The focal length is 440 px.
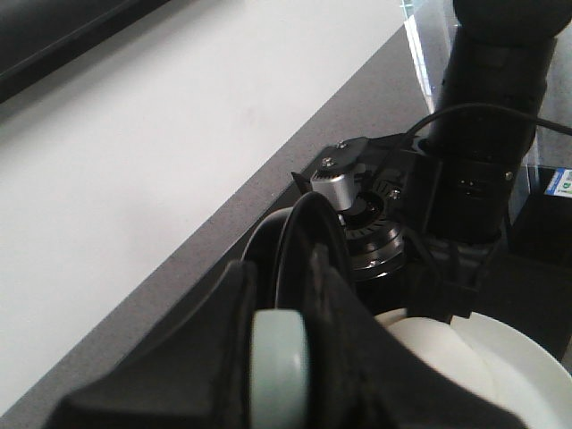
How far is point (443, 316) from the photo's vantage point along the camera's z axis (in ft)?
1.02

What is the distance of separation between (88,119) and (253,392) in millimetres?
536

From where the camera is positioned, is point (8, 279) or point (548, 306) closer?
point (548, 306)

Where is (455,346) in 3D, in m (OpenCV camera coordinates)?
(0.118, 0.106, 0.308)

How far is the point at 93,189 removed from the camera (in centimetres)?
56.9

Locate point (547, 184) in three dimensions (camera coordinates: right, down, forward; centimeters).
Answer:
(29.2, -1.1, 49.5)

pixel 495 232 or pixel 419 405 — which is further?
pixel 495 232

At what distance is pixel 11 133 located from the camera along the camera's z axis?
48.9 cm

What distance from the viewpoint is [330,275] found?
111 mm

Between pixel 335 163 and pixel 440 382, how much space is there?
226mm

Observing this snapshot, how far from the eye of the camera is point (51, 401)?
1.736 feet

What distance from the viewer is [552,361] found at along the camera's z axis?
0.31 m

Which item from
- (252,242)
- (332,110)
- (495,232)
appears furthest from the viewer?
(332,110)

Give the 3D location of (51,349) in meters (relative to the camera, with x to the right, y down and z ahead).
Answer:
(-0.303, 0.199, 0.570)

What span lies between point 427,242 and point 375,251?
0.22 m

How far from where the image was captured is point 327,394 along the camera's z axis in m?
0.08

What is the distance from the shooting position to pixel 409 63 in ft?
2.88

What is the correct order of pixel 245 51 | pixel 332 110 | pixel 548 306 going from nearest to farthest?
pixel 548 306, pixel 245 51, pixel 332 110

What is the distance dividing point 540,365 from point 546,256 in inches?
5.67

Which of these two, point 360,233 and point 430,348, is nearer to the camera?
point 430,348

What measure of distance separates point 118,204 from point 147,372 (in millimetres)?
573

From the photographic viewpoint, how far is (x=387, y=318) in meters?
0.33

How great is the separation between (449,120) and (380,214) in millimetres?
267
